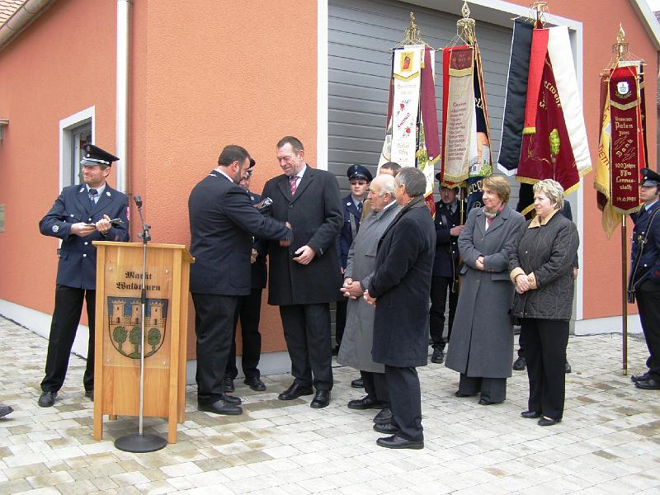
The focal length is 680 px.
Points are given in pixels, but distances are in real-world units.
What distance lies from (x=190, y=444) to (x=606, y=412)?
335 centimetres

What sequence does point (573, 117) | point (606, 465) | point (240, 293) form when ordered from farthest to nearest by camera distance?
point (573, 117) > point (240, 293) > point (606, 465)

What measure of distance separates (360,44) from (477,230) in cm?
283

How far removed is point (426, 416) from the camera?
527 centimetres

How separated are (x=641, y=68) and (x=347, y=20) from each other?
3.10 metres

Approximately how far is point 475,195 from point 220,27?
294 cm

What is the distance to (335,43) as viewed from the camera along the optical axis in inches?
286

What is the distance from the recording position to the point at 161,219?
19.2ft

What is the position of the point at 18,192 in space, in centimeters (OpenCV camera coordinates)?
(-423, -75, 926)

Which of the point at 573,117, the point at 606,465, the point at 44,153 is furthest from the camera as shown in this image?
the point at 44,153

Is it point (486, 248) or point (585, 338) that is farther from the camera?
point (585, 338)

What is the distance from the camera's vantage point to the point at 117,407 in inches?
175

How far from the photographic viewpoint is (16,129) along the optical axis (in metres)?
9.34

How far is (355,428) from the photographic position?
4895mm

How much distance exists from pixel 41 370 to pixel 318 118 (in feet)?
11.9

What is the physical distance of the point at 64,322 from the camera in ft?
17.1

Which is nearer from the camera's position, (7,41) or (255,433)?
(255,433)

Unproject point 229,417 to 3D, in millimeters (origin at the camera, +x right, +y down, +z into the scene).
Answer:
(-745, 1259, 5062)

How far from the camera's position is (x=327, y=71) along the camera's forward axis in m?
6.85

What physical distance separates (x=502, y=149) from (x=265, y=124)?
2307 mm

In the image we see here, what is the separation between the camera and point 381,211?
5129mm

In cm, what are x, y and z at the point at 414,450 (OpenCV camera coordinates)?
(55, 132, 444)

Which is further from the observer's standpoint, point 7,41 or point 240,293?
point 7,41
